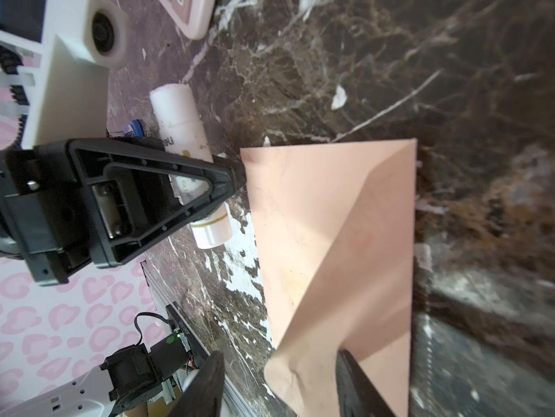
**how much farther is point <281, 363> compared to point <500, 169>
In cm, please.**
by 5 centimeters

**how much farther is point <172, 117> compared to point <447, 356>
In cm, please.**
by 3 centimeters

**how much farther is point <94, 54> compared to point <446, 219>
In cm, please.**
by 5 centimeters

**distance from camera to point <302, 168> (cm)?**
Somewhere near 12 centimeters.

